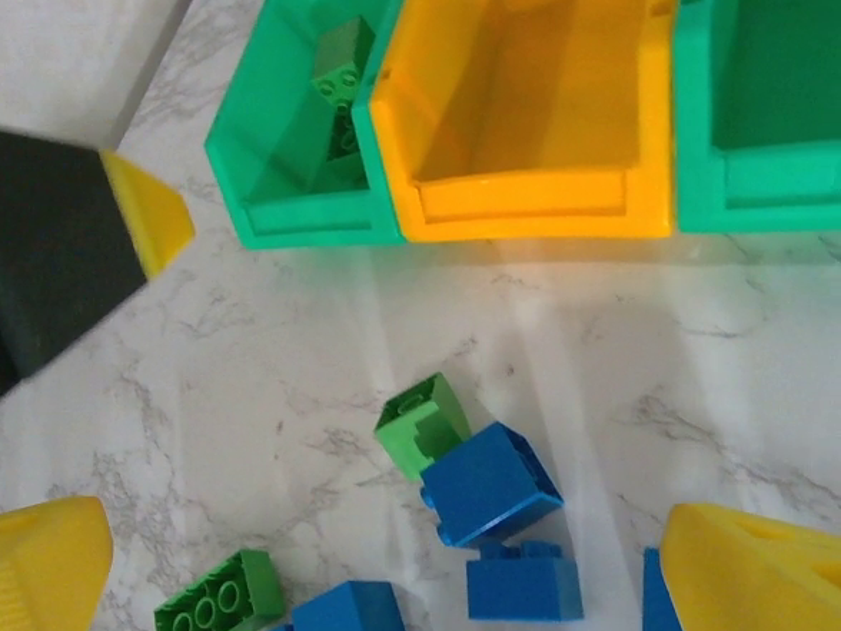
Suppose a radar at the camera lens pinged once. Would the echo off the blue brick located at 489,488 arrive after the echo off the green brick located at 343,47?
no
A speaker who always confuses left and right asks for 'the right one' of the blue brick located at 489,488 and the green brick located at 343,47 in this picture. Which do they actually want, the green brick located at 343,47 or the blue brick located at 489,488?
the green brick
If a second camera were placed far out along the first camera's view direction, facing back at it, which object would it see as closer, the blue brick located at 489,488 or the green brick located at 343,47?
the green brick
Is the blue brick located at 489,488 the wrong answer to 'which is more to the right in this image, the blue brick located at 489,488 or the green brick located at 343,47?'
no
If a horizontal line sweeps up the photo from its bottom edge, which would it touch first, the green brick located at 343,47 or the blue brick located at 489,488?
the blue brick
